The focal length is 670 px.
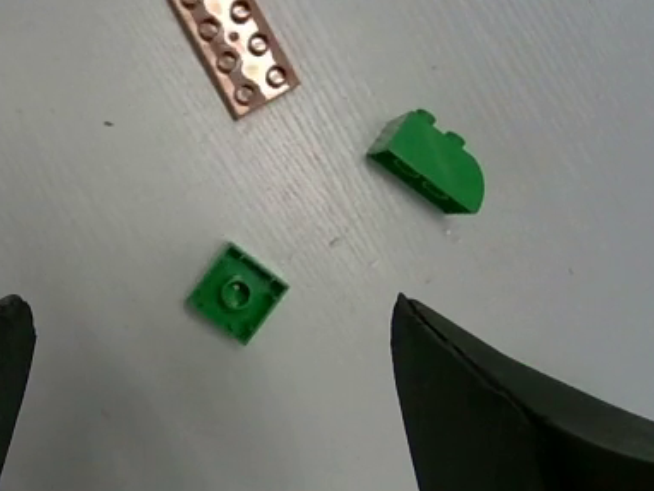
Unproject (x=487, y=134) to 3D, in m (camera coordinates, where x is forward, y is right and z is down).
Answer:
(0.320, 0.073, -0.051)

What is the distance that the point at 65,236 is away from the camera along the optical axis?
0.930 feet

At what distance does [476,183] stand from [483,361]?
0.187 meters

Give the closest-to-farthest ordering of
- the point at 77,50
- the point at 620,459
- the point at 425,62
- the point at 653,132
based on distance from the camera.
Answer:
1. the point at 620,459
2. the point at 77,50
3. the point at 425,62
4. the point at 653,132

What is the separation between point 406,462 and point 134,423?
0.127 m

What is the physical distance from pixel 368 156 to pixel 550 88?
0.092m

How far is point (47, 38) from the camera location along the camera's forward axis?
0.912 feet

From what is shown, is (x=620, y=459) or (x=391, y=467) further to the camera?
(x=391, y=467)

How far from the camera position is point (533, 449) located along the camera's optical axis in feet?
0.273

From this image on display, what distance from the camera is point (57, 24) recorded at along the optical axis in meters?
0.279

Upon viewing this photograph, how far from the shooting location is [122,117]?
0.286 m

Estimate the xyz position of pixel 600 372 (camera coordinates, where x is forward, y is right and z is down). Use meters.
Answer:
(0.337, 0.128, 0.060)

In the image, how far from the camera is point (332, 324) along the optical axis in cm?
31.0

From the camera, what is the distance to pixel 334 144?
30.6 cm

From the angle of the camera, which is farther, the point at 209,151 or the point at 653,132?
the point at 653,132

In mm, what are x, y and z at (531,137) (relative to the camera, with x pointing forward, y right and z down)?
(325, 94, -50)

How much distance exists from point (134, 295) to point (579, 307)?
208 millimetres

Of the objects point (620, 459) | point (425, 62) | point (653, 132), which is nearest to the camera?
point (620, 459)

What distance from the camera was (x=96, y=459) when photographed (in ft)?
0.952

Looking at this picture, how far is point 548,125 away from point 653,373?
13.0cm

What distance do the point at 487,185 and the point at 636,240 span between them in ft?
0.257

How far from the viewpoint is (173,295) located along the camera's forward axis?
29.4 cm
